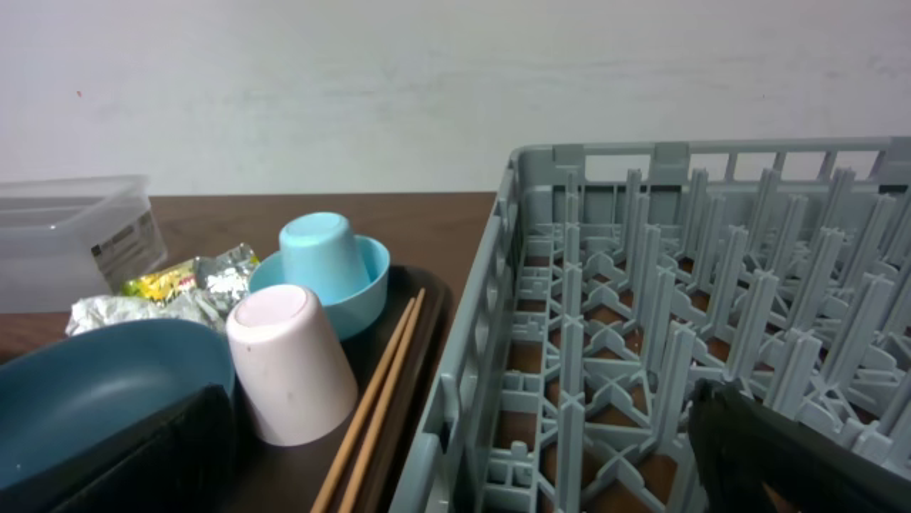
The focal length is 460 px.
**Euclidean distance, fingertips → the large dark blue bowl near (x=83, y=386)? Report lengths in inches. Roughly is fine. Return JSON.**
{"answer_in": 14}

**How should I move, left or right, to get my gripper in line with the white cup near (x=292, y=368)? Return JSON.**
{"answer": "left"}

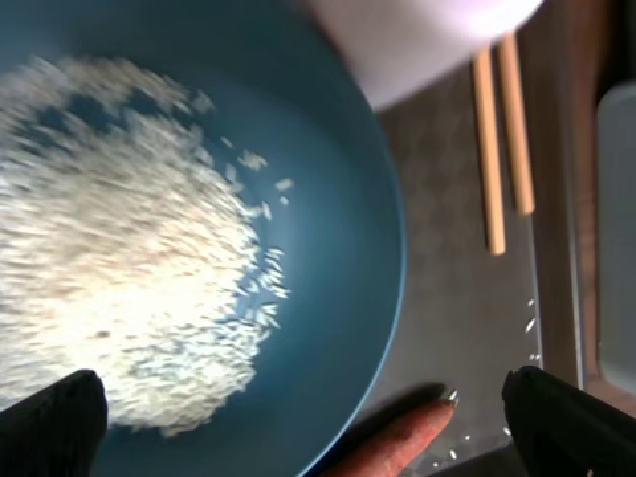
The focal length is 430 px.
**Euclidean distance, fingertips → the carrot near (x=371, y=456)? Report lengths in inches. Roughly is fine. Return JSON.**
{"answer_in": 5}

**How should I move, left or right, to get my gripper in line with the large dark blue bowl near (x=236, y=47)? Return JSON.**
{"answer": "left"}

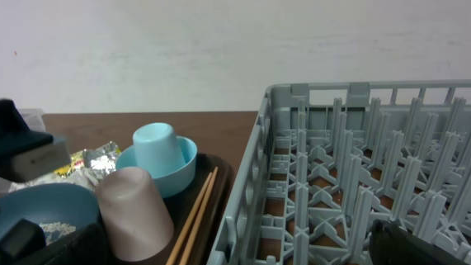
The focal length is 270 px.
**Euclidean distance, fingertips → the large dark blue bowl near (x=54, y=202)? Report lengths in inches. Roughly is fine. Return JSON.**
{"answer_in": 13}

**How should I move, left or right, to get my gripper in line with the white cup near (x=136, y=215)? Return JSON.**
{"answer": "left"}

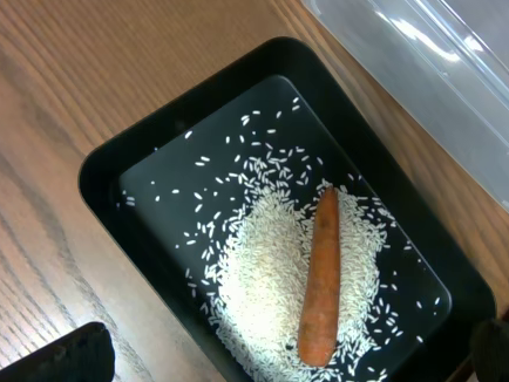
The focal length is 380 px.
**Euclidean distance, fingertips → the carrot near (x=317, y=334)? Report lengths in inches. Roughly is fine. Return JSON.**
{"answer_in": 7}

